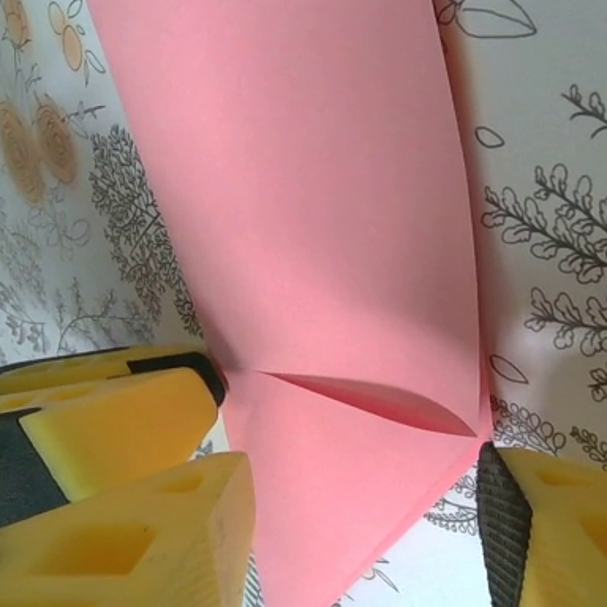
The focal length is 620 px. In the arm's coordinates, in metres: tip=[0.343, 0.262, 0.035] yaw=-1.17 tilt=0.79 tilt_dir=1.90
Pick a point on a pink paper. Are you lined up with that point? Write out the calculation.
Pink paper: at (271, 35)
Going straight down, the gripper lands at: (453, 413)
Error right in the image ≈ -0.041 m
Error up in the image ≈ 0.061 m
Image right, in the arm's axes = (cos(yaw), sin(yaw)) = (cos(-1.17), sin(-1.17)) = (0.390, -0.921)
Image up, in the arm's axes = (-sin(yaw), cos(yaw)) = (0.921, 0.390)
Move = error right × image right + error up × image up = -0.041 × (0.390, -0.921) + 0.061 × (0.921, 0.390) = (0.040, 0.062) m
New position = tip + move = (0.343, 0.262) + (0.040, 0.062) = (0.383, 0.324) m
Distance to move = √(0.040² + 0.062²) = 0.074 m
Lined up (within 0.02 m)? 0.074 ≥ 0.02, so no
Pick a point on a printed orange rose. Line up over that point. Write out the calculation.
Printed orange rose: at (18, 146)
Going straight down, the gripper lands at: (453, 413)
Error right in the image ≈ -0.198 m
Error up in the image ≈ 0.018 m
Image right, in the arm's axes = (cos(yaw), sin(yaw)) = (cos(-1.17), sin(-1.17)) = (0.390, -0.921)
Image up, in the arm's axes = (-sin(yaw), cos(yaw)) = (0.921, 0.390)
Move = error right × image right + error up × image up = -0.198 × (0.390, -0.921) + 0.018 × (0.921, 0.390) = (-0.061, 0.189) m
New position = tip + move = (0.343, 0.262) + (-0.061, 0.189) = (0.282, 0.451) m
Distance to move = √((-0.061)² + 0.189²) = 0.199 m
Lined up before the move (within 0.02 m)? 0.199 ≥ 0.02, so no
